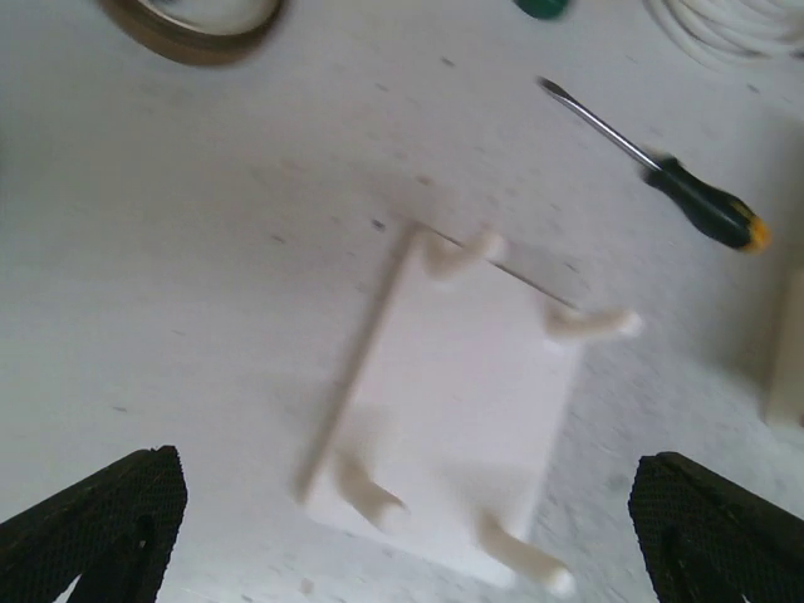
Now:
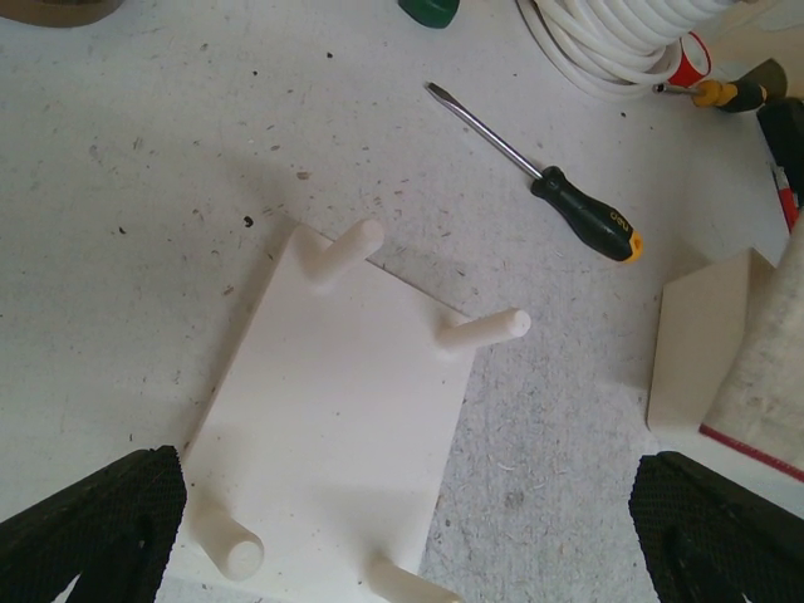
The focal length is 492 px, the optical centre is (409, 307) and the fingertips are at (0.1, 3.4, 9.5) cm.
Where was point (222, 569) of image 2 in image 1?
[376, 525]
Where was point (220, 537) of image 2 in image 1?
[366, 498]
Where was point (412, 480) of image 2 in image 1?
[522, 459]
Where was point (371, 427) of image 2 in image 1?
[486, 411]
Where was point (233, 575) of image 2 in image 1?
[387, 531]
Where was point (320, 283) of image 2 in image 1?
[443, 283]
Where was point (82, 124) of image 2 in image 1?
[245, 149]
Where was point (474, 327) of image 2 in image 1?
[583, 323]
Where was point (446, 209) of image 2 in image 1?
[558, 204]
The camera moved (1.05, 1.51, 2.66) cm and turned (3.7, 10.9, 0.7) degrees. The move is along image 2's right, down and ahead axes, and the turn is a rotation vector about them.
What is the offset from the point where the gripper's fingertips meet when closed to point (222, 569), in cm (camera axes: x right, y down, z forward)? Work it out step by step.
Match in image 1: (376, 525)
Lens distortion: small
With the camera's turn undone = (376, 525) rotated by (-3.7, -10.9, -0.7) degrees = (280, 573)
Shift in x = 280 - 222 = 58 px
Pixels from centre = 280 - 409 = -129 px
Depth = (focal length · move right - pixels from centre · move ahead) / shift = (492 · 1.05 - (-129) · 2.66) / 58 = (516.6 - (-343.14)) / 58 = 859.74 / 58 = 14.8 cm
Right of the camera = (x - centre x) · depth / focal length = (222 - 409) · 14.8 / 492 = -5.6 cm
Down from the camera = (y - centre y) · depth / focal length = (569 - 307) · 14.8 / 492 = 7.9 cm
From the fingertips = (right, down, depth) - fingertips = (-5.6, 7.9, 14.8) - (0.1, 3.4, 9.5) = (-5.7, 4.5, 5.3) cm
Between the fingers? no
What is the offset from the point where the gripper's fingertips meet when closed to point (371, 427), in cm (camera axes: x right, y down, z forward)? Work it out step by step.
Match in image 1: (486, 411)
Lens distortion: small
With the camera's turn undone = (486, 411) rotated by (-3.7, -10.9, -0.7) degrees = (394, 443)
Shift in x = 394 - 371 = 23 px
Pixels from centre = 394 - 409 = -15 px
Depth = (focal length · move right - pixels from centre · move ahead) / shift = (492 · 1.05 - (-15) · 2.66) / 23 = (516.6 - (-39.9)) / 23 = 556.5 / 23 = 24.2 cm
Right of the camera = (x - centre x) · depth / focal length = (371 - 409) · 24.2 / 492 = -1.9 cm
Down from the camera = (y - centre y) · depth / focal length = (427 - 307) · 24.2 / 492 = 5.9 cm
From the fingertips = (right, down, depth) - fingertips = (-1.9, 5.9, 24.2) - (0.1, 3.4, 9.5) = (-2.0, 2.5, 14.7) cm
Between the fingers? no
